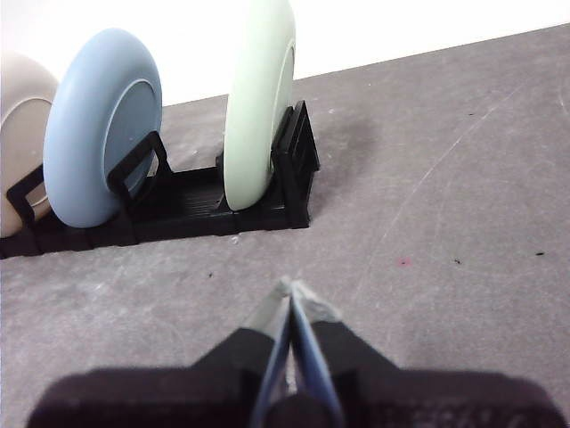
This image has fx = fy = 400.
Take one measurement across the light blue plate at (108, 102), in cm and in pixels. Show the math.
Physical size ≈ 17.7 cm
Edge pixels: (55, 213), (141, 44)
Size in the image = √((141 - 55)² + (213 - 44)²) = 190 px
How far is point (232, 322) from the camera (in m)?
0.292
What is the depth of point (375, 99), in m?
0.577
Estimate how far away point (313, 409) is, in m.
0.090
